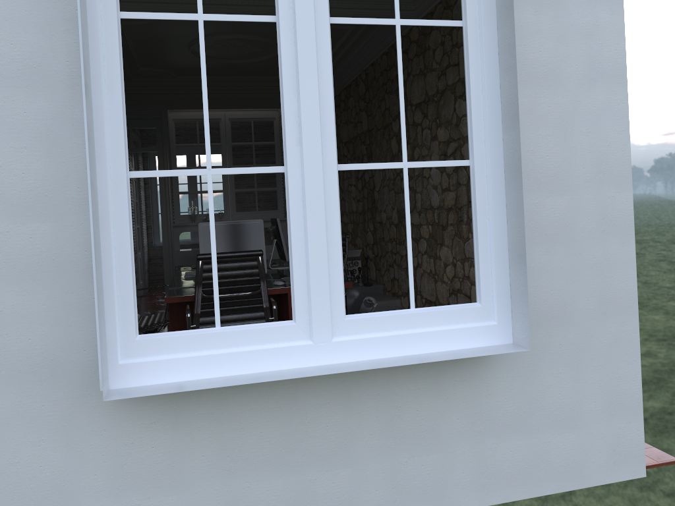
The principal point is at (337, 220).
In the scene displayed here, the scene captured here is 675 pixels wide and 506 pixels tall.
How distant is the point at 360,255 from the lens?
21.3ft

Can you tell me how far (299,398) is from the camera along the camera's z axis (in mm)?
2242

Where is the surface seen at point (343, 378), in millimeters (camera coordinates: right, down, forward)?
(22, 618, 2281)

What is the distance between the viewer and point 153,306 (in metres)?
8.61

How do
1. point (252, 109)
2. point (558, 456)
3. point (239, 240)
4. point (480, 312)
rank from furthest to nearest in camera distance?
point (252, 109) > point (239, 240) > point (558, 456) > point (480, 312)

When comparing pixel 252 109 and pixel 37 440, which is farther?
pixel 252 109

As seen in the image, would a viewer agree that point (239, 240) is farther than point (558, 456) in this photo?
Yes

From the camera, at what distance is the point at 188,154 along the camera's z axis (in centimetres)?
782

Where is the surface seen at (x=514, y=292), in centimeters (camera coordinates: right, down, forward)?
(69, 28, 227)

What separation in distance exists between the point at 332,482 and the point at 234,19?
1.78 metres

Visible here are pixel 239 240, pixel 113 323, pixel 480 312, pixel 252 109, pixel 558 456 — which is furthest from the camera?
pixel 252 109

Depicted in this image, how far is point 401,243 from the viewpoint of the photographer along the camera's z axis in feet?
18.1

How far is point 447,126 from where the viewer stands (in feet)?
14.4

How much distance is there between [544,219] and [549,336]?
0.50 m

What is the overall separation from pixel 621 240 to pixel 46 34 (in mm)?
2445

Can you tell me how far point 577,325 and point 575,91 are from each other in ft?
3.31

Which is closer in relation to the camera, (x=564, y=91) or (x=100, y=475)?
(x=100, y=475)

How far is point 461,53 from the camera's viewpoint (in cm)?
408

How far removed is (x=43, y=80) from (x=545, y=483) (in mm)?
2537

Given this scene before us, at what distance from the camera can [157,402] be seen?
212 centimetres

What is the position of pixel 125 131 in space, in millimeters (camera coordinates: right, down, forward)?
(-723, -304, 1992)

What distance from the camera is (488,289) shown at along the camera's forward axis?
7.53 ft

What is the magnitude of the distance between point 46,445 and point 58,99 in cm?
121
